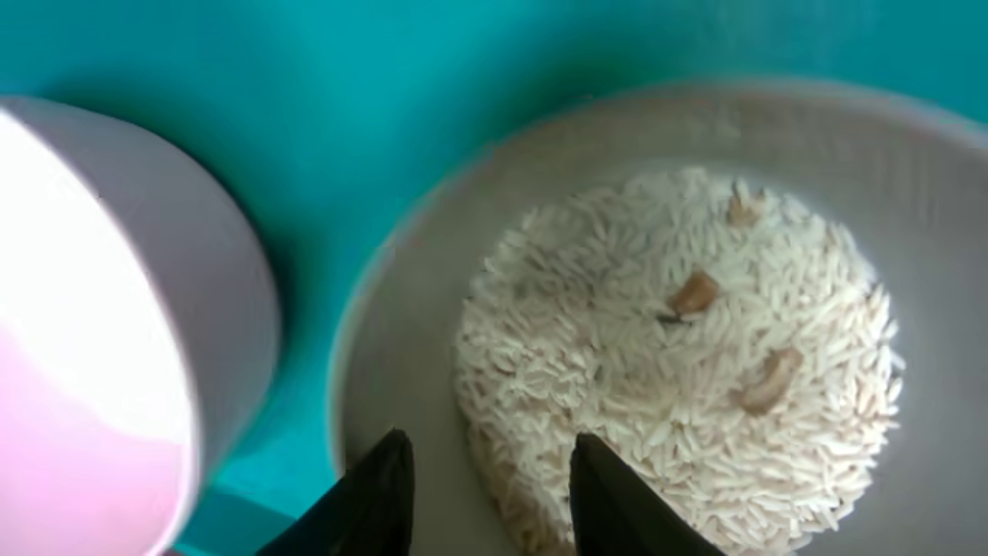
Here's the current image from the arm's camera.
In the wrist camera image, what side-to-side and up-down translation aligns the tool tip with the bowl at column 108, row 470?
Adjust 0.110 m left and 0.039 m down.
